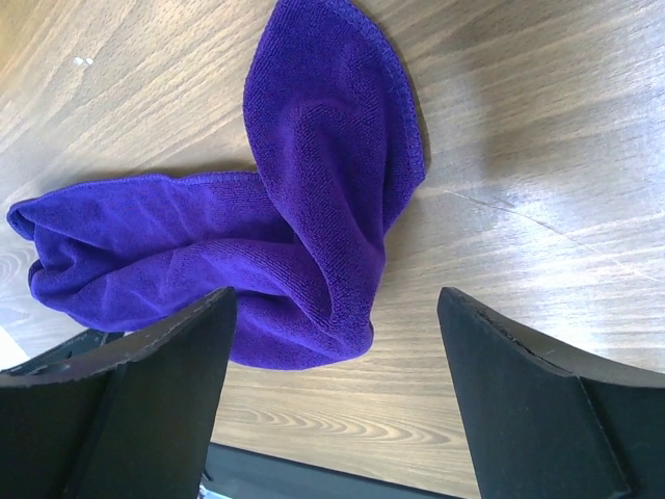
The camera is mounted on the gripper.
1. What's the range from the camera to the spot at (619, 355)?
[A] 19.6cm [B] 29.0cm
[A]
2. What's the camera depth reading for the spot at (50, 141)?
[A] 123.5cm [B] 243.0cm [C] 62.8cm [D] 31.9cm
[D]
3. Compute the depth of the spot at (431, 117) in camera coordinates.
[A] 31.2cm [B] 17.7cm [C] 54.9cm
[B]
